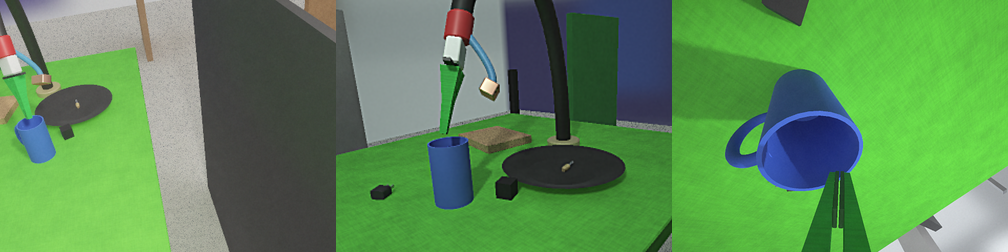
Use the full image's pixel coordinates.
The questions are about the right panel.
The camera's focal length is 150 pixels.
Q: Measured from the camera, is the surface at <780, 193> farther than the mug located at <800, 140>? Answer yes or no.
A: yes
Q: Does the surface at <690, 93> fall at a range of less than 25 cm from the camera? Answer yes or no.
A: yes
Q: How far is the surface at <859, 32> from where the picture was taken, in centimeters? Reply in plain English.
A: Along the camera's viewing axis, the surface at <859, 32> is 16.8 cm out.
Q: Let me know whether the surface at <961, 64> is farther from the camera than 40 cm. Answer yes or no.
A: no
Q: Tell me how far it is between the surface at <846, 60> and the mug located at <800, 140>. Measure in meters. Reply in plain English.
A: Between the surface at <846, 60> and the mug located at <800, 140>, the distance is 0.112 m.
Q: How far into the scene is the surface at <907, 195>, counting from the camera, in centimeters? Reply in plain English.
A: The depth of the surface at <907, 195> is 43.9 cm.
